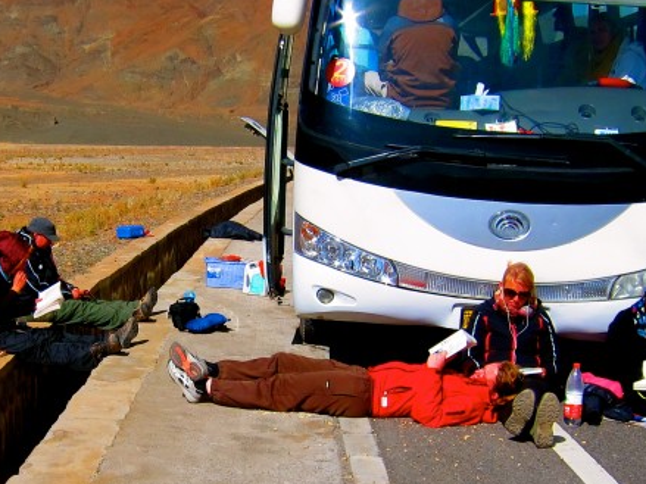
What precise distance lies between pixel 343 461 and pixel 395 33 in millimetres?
2924

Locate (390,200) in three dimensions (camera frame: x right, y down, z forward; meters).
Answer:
(0.41, -0.25, 7.63)

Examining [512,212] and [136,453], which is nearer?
[136,453]

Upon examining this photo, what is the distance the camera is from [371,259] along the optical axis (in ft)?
25.3

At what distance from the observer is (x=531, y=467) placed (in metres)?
6.72

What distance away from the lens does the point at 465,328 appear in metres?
7.67

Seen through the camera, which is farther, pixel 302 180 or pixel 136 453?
pixel 302 180

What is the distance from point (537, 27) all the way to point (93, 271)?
550 centimetres

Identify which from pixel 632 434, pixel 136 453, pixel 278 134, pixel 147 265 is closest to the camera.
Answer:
pixel 136 453

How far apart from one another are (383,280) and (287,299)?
4.37 meters

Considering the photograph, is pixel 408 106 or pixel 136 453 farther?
pixel 408 106

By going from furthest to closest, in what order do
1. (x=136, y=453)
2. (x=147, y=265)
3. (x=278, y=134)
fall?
(x=147, y=265) > (x=278, y=134) > (x=136, y=453)

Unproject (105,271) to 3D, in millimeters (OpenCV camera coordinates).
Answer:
(-2147, 286, 11850)

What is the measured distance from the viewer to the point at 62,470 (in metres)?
6.06

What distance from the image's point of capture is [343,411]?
742cm

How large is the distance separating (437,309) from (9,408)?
3.03 meters

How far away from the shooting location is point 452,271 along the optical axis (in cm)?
763

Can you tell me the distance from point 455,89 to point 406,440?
2.25 metres

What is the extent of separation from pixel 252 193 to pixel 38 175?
2144cm

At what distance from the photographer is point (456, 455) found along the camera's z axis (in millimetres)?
6915

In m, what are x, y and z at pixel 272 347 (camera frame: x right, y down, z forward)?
(-0.39, 0.83, 9.53)

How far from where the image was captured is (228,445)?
6.75 metres

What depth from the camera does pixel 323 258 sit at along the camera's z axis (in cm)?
790
